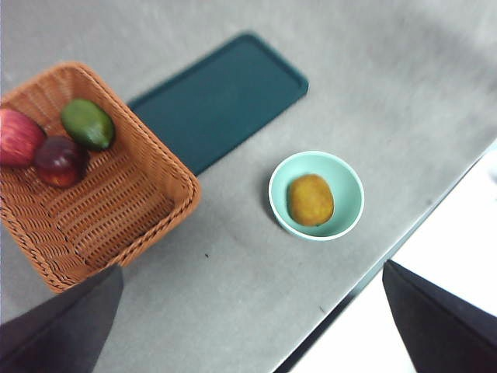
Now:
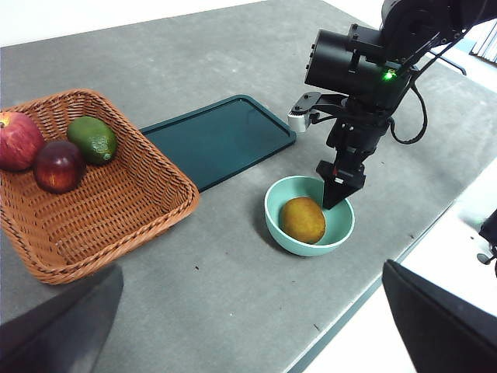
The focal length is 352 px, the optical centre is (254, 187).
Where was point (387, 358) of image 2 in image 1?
[388, 335]
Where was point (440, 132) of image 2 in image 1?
[482, 57]
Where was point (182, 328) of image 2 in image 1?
[197, 317]
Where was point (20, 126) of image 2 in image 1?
[11, 128]
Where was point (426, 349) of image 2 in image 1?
on the gripper
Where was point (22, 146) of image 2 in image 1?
[18, 148]
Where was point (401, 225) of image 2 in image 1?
[418, 190]
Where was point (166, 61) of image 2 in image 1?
out of view
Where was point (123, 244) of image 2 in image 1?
[130, 254]
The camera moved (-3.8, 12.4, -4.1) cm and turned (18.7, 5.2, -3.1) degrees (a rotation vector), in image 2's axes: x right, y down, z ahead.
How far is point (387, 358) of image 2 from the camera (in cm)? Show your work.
Match in image 1: (388, 335)
Lens distortion: small
Corrected for the turn = (388, 335) rotated by (-18.7, -5.2, 3.1) degrees = (365, 498)
Shift in y = 498 - 358 = 140 px
Pixels from centre = 498 - 187 = 311 px
Depth = (focal length * move down - pixels from centre * move ahead) / shift = (352 * 12.4 - 311 * (-4.1)) / 140 = (4364.8 - (-1275.1)) / 140 = 5639.9 / 140 = 40.3 cm
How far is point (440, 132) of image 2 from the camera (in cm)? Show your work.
Match in image 1: (482, 57)
Lens distortion: small
Corrected for the turn = (482, 57) rotated by (-18.7, -5.2, 3.1) degrees = (431, 191)
Shift in y = 191 - 132 = 59 px
Pixels from centre = 191 - 187 = 4 px
Depth = (focal length * move down - pixels from centre * move ahead) / shift = (352 * 12.4 - 4 * (-4.1)) / 59 = (4364.8 - (-16.4)) / 59 = 4381.2 / 59 = 74.3 cm
